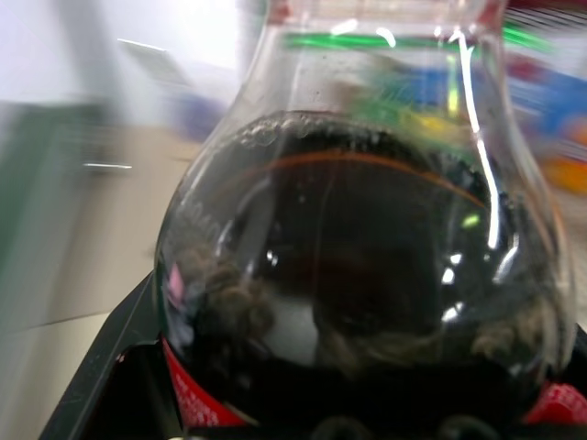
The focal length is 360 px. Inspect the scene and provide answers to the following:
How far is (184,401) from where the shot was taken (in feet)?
0.198

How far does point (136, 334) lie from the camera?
0.066 meters

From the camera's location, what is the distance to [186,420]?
61mm

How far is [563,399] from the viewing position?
0.205 ft

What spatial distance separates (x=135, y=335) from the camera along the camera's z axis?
0.065 m
